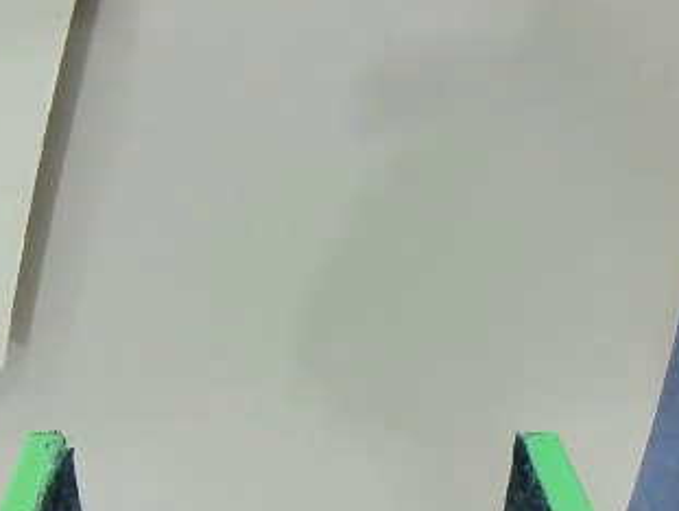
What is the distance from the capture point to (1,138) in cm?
32.6

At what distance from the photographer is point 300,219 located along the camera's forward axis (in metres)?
0.377

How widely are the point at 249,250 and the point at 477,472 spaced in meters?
0.164

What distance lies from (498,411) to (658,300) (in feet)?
0.343

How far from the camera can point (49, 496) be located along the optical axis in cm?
11.3

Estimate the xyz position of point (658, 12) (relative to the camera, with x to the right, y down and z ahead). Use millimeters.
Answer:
(170, -130, 384)

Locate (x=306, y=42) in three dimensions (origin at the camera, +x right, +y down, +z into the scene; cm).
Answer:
(-1.6, -10.2, 36.9)

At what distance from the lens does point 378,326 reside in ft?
1.261

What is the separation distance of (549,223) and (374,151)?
0.314 feet

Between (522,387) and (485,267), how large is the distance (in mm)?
66

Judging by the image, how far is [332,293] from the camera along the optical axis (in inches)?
15.00

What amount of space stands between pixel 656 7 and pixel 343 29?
0.169 meters

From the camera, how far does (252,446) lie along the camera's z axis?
38.4 cm

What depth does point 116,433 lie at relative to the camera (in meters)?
0.378

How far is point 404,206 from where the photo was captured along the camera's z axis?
1.248 ft

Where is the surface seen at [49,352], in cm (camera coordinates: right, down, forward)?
(-14.4, 4.8, 37.1)

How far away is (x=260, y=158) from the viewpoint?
0.372m

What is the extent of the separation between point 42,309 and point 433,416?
0.202 metres
